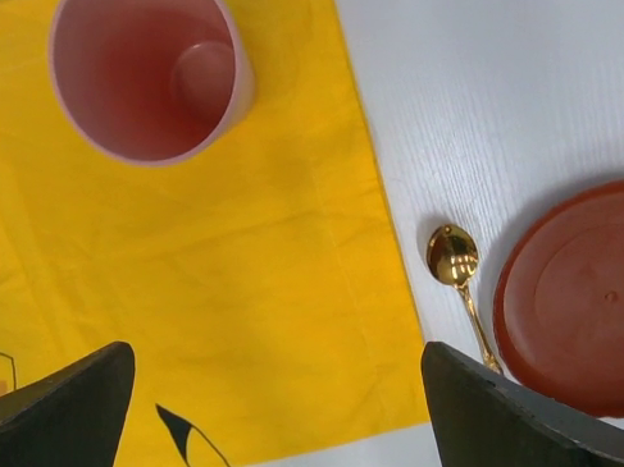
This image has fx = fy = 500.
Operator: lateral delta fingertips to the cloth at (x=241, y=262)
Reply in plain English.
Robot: The lateral offset of the cloth at (x=241, y=262) from the gripper fingertips is 3.0cm to the left.
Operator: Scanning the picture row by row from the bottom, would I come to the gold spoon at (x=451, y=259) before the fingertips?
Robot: No.
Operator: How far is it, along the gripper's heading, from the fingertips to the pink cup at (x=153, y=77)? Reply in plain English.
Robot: Counting only the direction the gripper points, the pink cup at (x=153, y=77) is ahead of the jaw tips by 21.4cm.
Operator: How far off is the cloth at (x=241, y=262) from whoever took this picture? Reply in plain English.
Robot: The photo places the cloth at (x=241, y=262) at a depth of 37.0cm.
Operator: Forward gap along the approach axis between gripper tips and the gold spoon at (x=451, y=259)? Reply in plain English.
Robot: Measured along the approach axis, the fingertips are short of the gold spoon at (x=451, y=259) by 14.7cm.
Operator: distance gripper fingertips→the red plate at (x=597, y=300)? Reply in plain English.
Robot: Measured at the fingertips, my distance to the red plate at (x=597, y=300) is 30.3cm.
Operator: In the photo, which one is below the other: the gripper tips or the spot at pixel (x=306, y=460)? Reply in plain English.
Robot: The spot at pixel (x=306, y=460) appears below the gripper tips in the photo.
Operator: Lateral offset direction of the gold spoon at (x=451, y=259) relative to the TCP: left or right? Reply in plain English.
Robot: To bring the tool in line with the gold spoon at (x=451, y=259), nudge it right.
